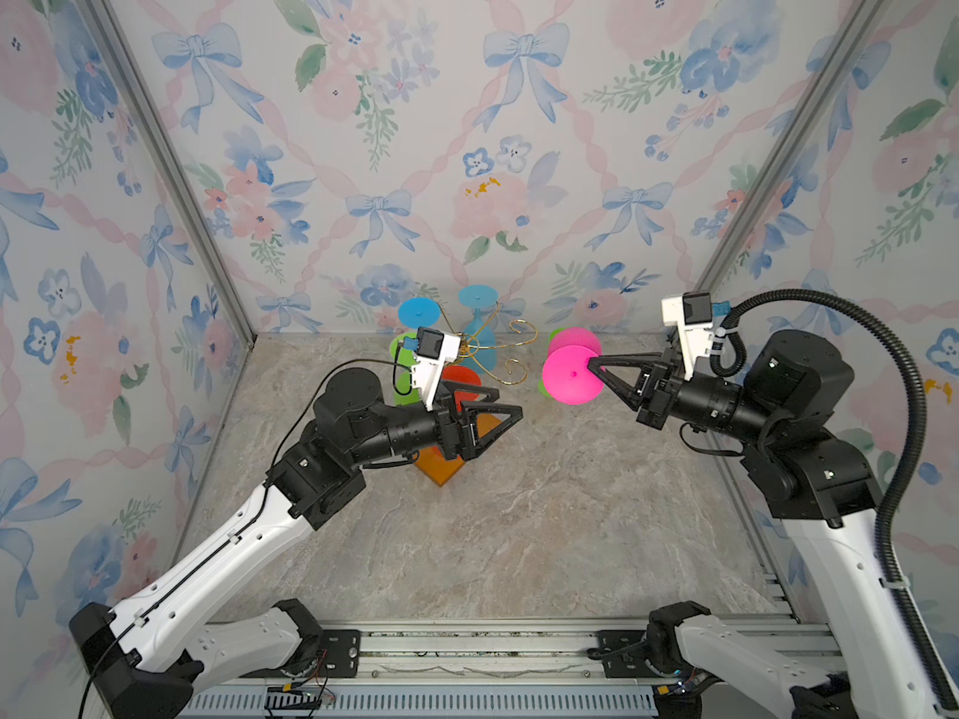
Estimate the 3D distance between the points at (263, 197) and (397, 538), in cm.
76.8
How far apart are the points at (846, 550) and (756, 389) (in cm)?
15.4
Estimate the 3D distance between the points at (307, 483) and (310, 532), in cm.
5.7
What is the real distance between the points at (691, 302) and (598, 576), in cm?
58.5
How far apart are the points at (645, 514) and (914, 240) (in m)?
0.609
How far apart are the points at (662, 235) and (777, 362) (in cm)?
73.2
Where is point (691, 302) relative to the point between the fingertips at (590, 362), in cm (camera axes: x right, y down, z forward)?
7.7, -5.9, -8.3
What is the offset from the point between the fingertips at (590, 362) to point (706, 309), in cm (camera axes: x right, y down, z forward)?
8.8, -5.1, -9.2
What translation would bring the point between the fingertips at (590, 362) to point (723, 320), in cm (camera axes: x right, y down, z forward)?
10.7, -4.0, -8.8
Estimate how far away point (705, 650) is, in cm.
59.9
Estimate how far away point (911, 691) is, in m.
0.361
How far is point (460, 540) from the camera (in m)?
0.883
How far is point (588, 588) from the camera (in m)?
0.831
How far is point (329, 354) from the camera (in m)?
1.197
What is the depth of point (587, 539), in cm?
89.0
